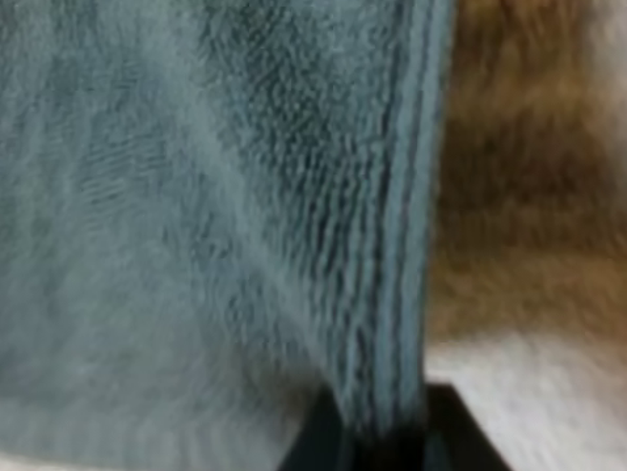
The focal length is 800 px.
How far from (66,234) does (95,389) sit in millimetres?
35

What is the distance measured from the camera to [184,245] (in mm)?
155

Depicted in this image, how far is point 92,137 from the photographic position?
0.17m

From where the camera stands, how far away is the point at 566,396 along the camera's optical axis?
180 mm

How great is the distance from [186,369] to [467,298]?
0.07m

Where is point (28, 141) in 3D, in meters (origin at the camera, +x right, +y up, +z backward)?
(-0.062, 0.020, -0.177)

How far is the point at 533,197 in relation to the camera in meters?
0.17

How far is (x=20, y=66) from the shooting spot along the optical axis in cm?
17.4

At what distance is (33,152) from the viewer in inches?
6.96

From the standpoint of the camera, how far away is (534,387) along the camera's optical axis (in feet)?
0.60

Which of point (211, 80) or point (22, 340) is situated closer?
point (211, 80)

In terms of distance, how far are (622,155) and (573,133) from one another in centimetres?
1.1

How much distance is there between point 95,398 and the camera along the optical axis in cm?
17.9

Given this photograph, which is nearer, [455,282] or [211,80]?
[211,80]

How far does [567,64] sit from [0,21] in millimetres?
119

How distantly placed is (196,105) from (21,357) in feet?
0.28

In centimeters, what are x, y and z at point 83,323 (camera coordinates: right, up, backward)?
(-5.0, -1.9, -17.5)

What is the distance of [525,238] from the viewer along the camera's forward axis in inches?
6.96

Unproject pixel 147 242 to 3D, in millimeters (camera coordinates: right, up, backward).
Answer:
(-33, -1, -161)

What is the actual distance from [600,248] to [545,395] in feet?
0.12

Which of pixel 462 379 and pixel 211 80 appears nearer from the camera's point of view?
pixel 211 80
